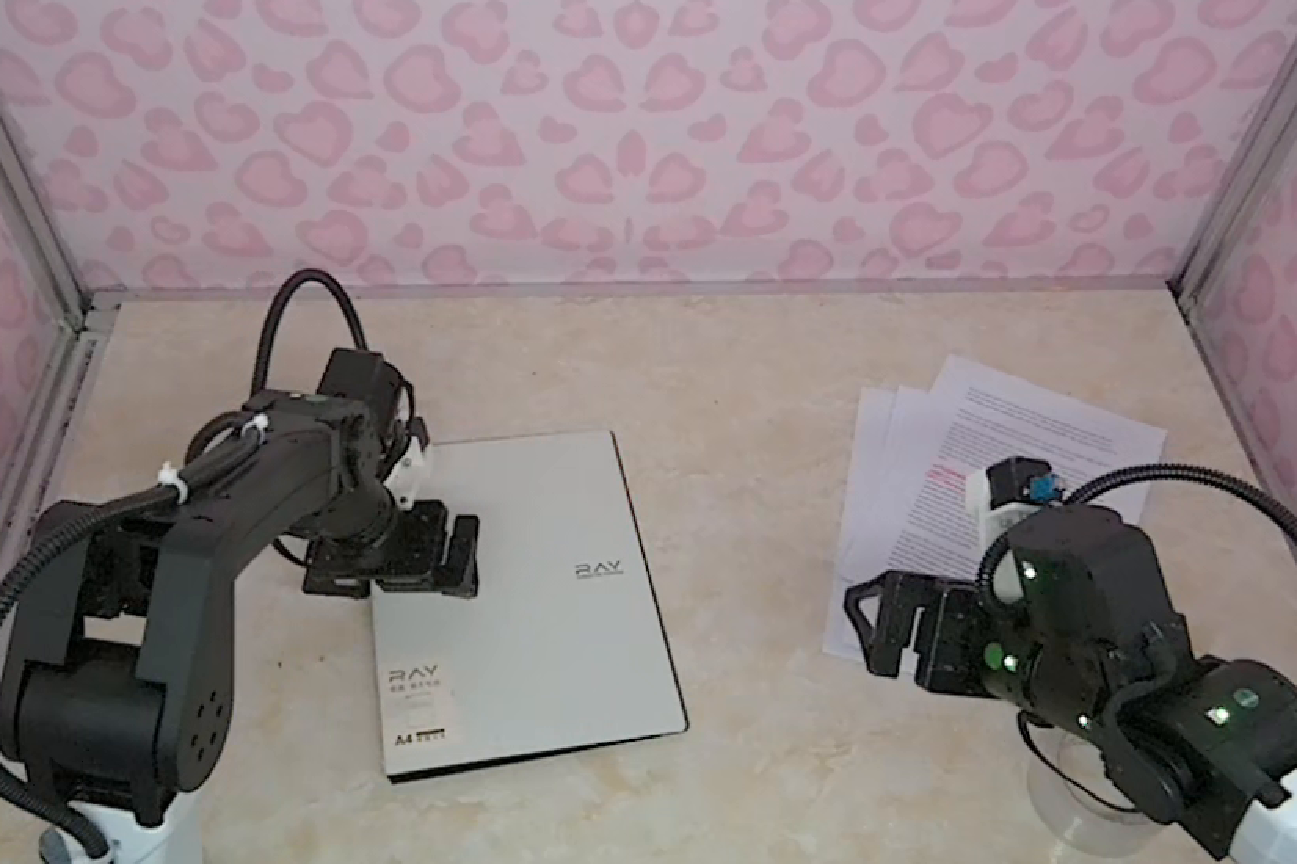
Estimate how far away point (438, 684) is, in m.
0.930
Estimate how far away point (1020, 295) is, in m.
1.239
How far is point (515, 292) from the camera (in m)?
1.234
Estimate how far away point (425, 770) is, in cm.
88.6
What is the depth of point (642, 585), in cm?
100.7
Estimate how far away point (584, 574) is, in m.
1.009
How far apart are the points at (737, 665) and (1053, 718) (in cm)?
34.5
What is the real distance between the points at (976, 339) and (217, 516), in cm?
86.2
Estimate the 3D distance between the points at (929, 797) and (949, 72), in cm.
63.3
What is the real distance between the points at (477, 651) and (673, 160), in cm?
50.5
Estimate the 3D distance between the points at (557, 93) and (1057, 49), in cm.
45.3
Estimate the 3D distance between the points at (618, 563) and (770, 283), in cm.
40.9
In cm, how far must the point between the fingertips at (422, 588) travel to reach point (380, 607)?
3.8
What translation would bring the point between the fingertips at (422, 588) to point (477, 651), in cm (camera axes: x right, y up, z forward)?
4.8, -4.7, -2.5
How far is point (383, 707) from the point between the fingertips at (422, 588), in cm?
10.7
